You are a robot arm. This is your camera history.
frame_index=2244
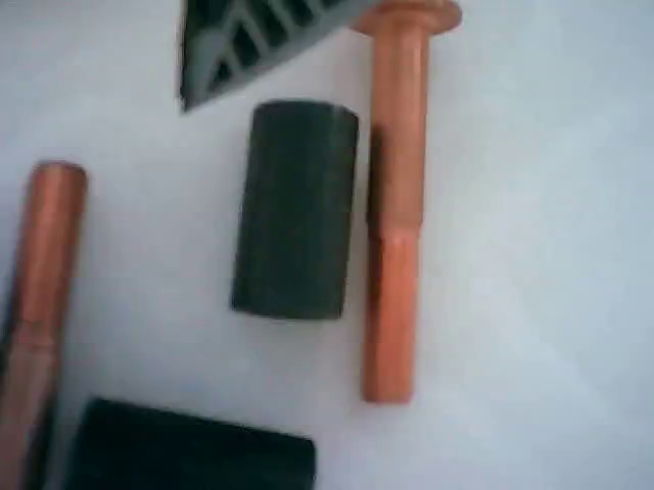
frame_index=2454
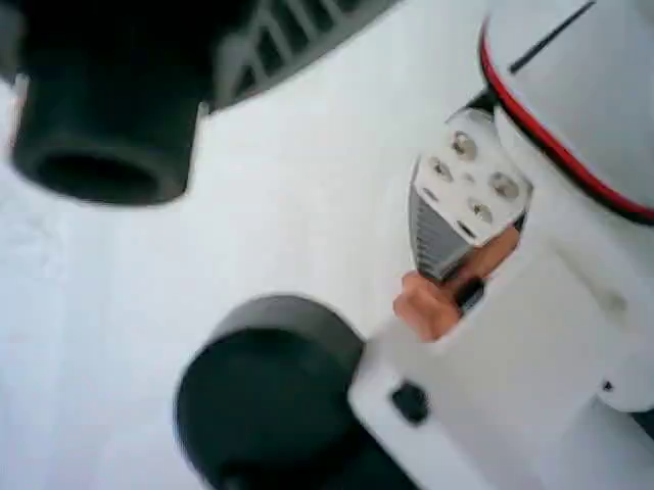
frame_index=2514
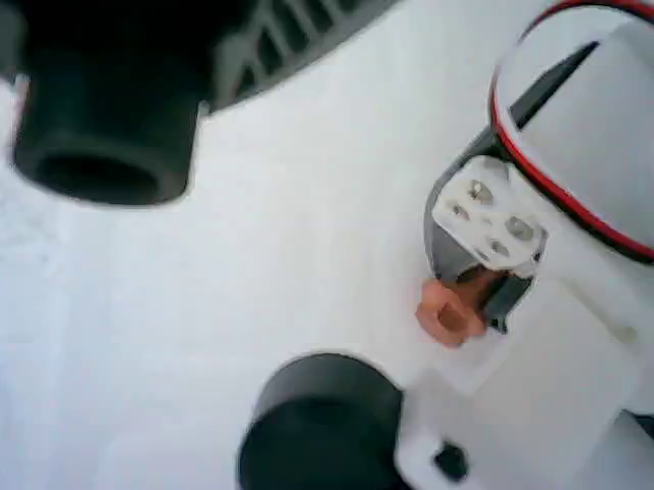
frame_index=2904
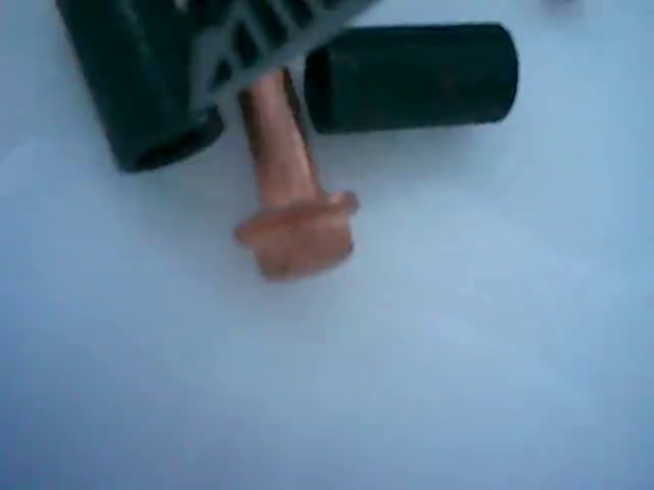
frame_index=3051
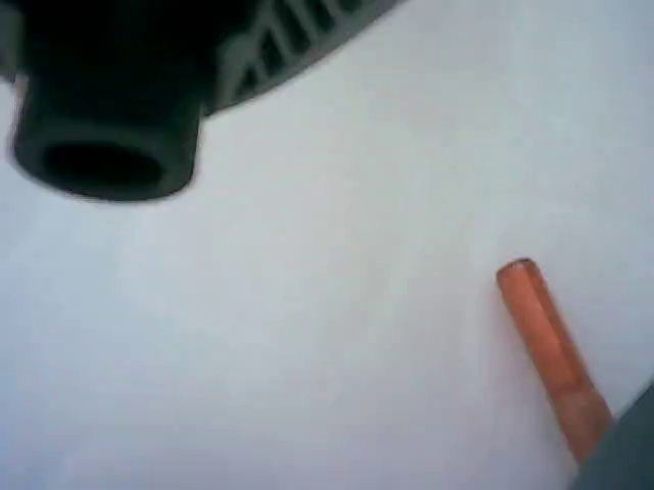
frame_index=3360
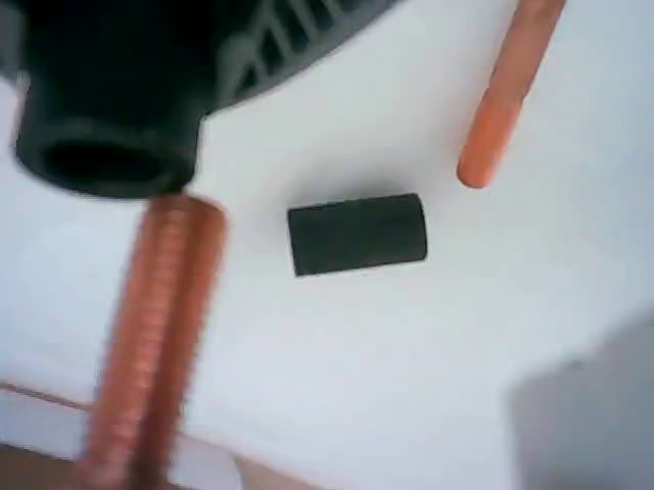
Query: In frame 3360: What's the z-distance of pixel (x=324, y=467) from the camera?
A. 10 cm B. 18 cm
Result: B
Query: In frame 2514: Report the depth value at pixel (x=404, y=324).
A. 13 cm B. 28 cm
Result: B
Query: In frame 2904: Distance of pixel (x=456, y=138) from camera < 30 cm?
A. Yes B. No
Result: A
